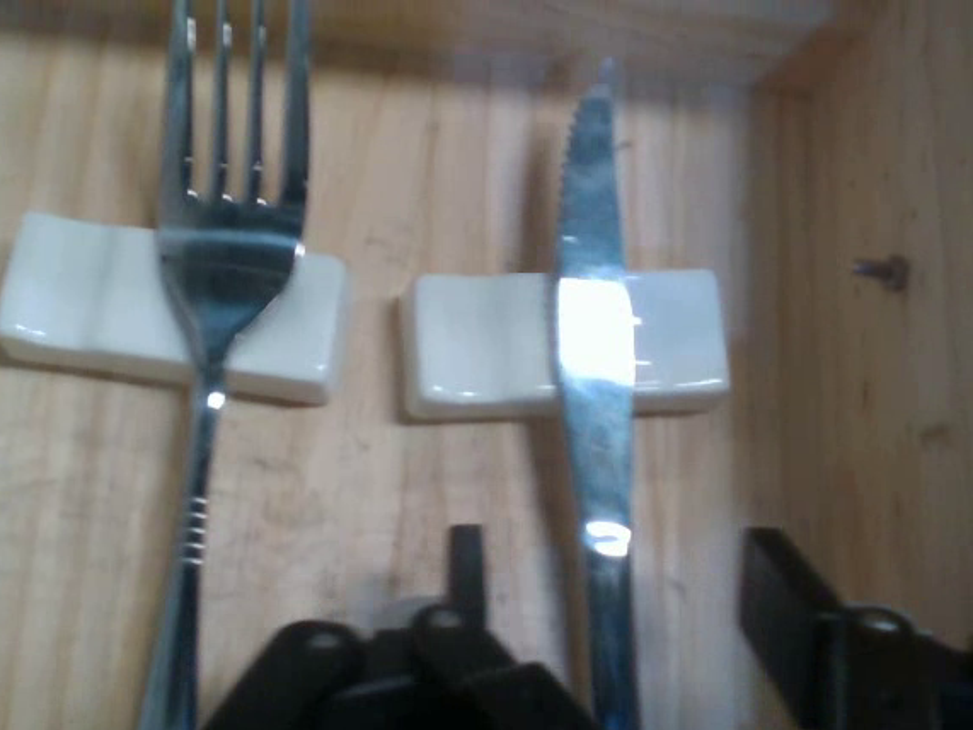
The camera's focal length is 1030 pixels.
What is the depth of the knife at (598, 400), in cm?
23.5
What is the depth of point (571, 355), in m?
0.231
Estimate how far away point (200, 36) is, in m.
0.248
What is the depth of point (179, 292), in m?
0.222
